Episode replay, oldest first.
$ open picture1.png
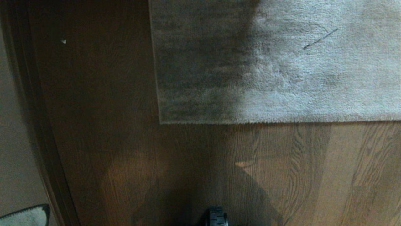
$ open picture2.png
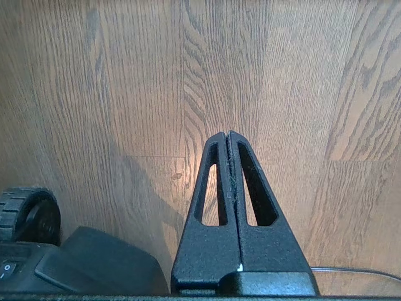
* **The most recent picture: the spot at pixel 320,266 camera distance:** 574 millimetres
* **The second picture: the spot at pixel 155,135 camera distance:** 475 millimetres
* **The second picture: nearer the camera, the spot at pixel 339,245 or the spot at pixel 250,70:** the spot at pixel 250,70
